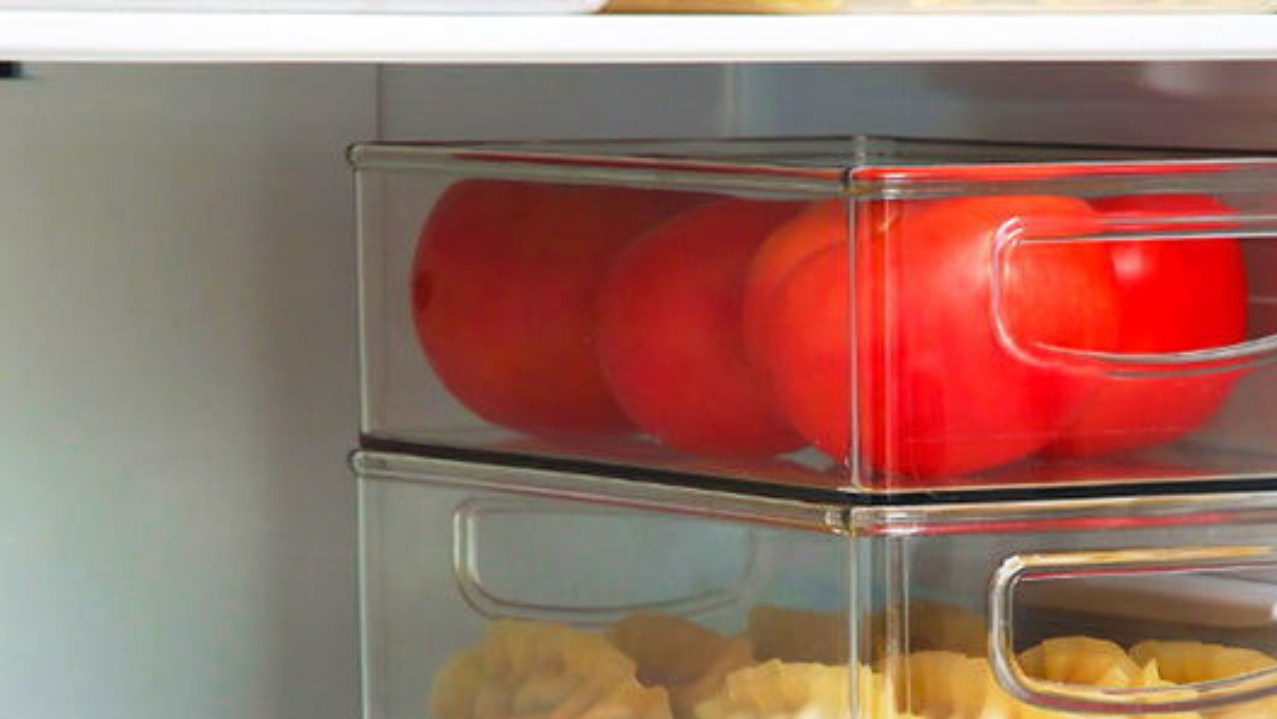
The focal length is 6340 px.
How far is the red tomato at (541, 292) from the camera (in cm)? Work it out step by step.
Edge pixels: (433, 204), (690, 204)
Actual span ≈ 6.6 cm
Apparent span = 690 - 433 = 257 px
Depth = focal length · actual span / apparent span = 6340 · 6.6 / 257 = 162.8 cm
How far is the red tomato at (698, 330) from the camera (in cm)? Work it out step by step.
Edge pixels: (709, 202), (709, 459)
Actual span ≈ 6.3 cm
Apparent span = 459 - 202 = 257 px
Depth = focal length · actual span / apparent span = 6340 · 6.3 / 257 = 155.4 cm
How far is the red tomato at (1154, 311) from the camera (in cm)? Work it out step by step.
Edge pixels: (1183, 195), (1140, 449)
Actual span ≈ 6.2 cm
Apparent span = √((1183 - 1140)² + (449 - 195)²) = 258 px
Depth = focal length · actual span / apparent span = 6340 · 6.2 / 258 = 152.4 cm
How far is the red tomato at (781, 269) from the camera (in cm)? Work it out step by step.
Edge pixels: (844, 204), (744, 340)
Actual span ≈ 4.1 cm
Apparent span = √((844 - 744)² + (340 - 204)²) = 169 px
Depth = focal length · actual span / apparent span = 6340 · 4.1 / 169 = 153.8 cm
